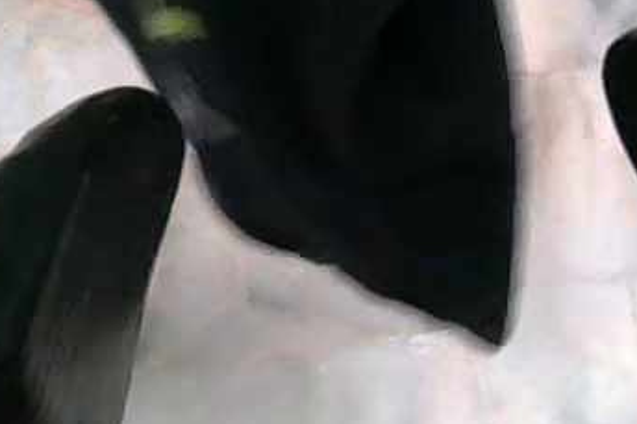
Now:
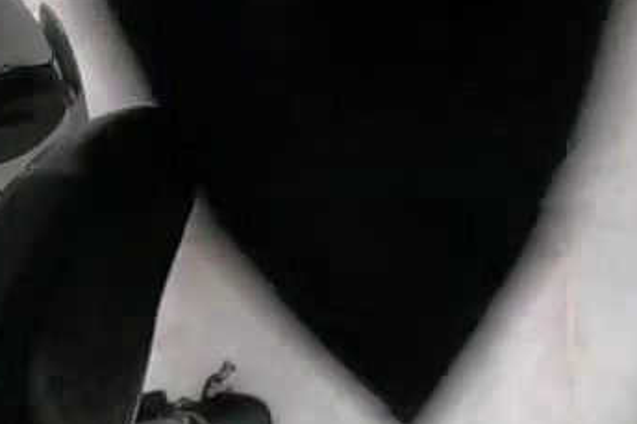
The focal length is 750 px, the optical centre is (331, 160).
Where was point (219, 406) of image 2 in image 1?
out of view
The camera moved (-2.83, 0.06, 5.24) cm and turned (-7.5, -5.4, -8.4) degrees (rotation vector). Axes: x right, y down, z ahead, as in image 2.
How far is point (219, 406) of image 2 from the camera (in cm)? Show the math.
In image 1: out of view, so can't triangulate
Depth by eye ~ 63.3 cm
